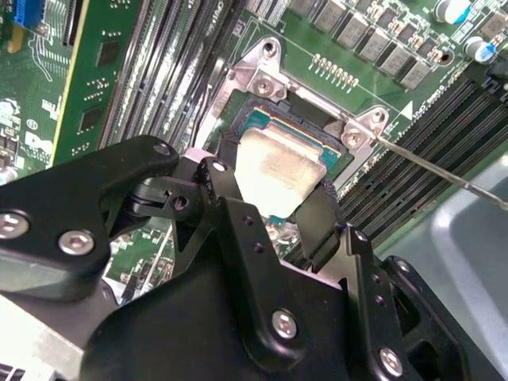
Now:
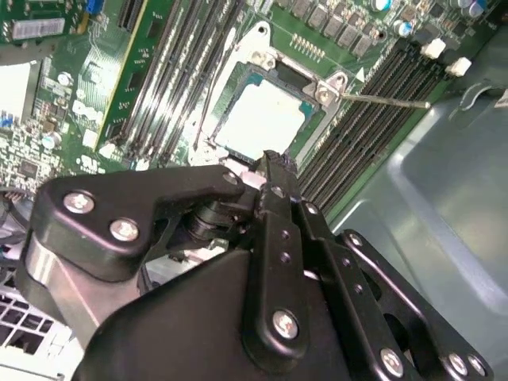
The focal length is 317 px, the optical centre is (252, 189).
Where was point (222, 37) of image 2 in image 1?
[212, 57]
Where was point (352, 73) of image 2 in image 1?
[396, 108]
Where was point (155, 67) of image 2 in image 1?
[123, 93]
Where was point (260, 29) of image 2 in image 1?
[267, 47]
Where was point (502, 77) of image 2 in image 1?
out of view
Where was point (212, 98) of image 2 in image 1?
[199, 135]
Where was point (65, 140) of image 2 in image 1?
[22, 175]
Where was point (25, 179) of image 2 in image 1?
out of view
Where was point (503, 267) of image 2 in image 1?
out of view
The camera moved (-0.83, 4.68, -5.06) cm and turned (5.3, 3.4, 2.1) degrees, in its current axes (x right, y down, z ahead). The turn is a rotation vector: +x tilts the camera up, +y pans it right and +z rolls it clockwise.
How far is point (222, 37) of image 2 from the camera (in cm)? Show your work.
In image 1: (212, 57)
Lens distortion: small
Without the rotation = (212, 57) rotated by (-5.3, -3.4, -2.1) degrees = (190, 91)
Disparity in y = 91 - 37 = 54 px
Pixels from centre = 91 - 189 = -98 px
Depth = (focal length * move down - pixels from centre * move ahead) / disparity = (317 * 4.68 - (-98) * (-5.06)) / 54 = (1483.56 - 495.88) / 54 = 987.68 / 54 = 18.3 cm
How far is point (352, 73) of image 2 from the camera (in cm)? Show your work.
In image 1: (396, 108)
Lens distortion: small
Without the rotation = (396, 108) rotated by (-5.3, -3.4, -2.1) degrees = (369, 136)
Disparity in y = 136 - 73 = 63 px
Pixels from centre = 136 - 189 = -53 px
Depth = (focal length * move down - pixels from centre * move ahead) / disparity = (317 * 4.68 - (-53) * (-5.06)) / 63 = (1483.56 - 268.18) / 63 = 1215.38 / 63 = 19.3 cm
